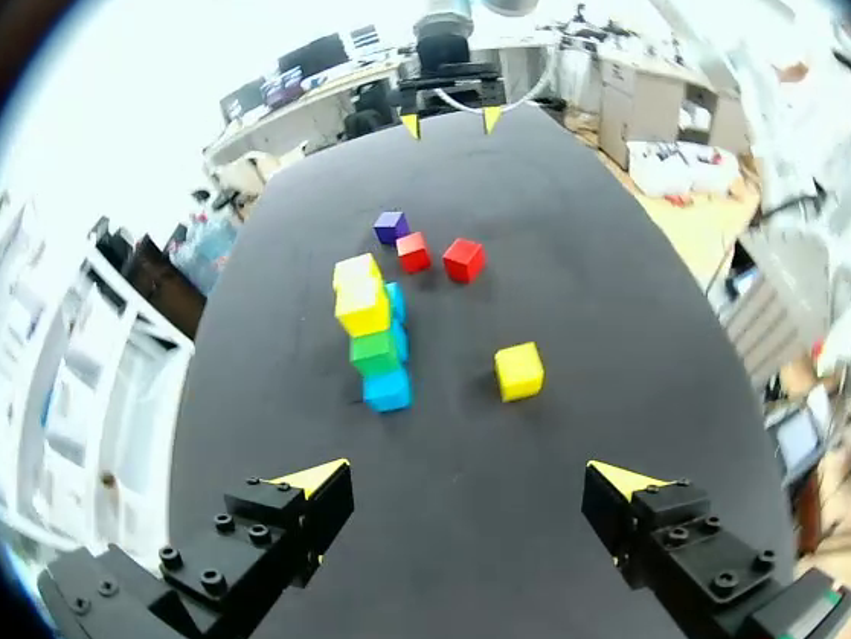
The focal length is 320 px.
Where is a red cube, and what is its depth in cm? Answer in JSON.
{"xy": [467, 253], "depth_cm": 32.2}
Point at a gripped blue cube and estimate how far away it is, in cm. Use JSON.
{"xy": [385, 391], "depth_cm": 25.4}
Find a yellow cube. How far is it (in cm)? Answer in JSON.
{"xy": [517, 363], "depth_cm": 25.4}
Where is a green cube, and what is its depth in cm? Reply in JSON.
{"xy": [375, 350], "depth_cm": 24.0}
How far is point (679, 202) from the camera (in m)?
1.499
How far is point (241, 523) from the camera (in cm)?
6.1
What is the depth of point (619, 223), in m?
0.362
